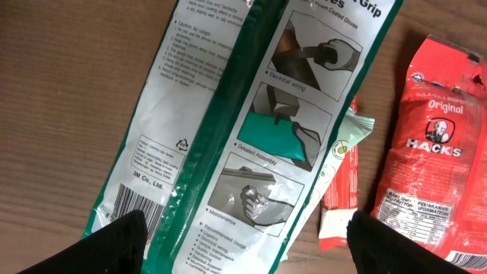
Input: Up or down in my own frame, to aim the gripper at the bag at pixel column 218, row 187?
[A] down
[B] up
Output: [A] down
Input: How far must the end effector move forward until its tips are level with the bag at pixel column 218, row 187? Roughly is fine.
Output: 5 centimeters
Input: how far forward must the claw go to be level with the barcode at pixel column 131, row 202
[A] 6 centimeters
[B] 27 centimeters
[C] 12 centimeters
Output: [A] 6 centimeters
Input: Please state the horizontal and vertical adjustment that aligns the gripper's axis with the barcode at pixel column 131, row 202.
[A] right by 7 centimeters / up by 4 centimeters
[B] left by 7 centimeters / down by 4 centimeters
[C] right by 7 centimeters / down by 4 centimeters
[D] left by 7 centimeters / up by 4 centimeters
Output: [B] left by 7 centimeters / down by 4 centimeters
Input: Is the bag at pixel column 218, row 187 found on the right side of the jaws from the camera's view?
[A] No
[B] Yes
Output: [A] No
